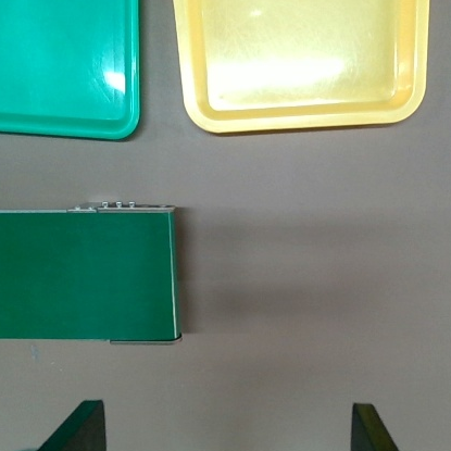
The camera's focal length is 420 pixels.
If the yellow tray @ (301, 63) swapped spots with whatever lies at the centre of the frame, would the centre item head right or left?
Right

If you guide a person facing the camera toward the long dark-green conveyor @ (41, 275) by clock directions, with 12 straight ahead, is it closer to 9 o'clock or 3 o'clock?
3 o'clock

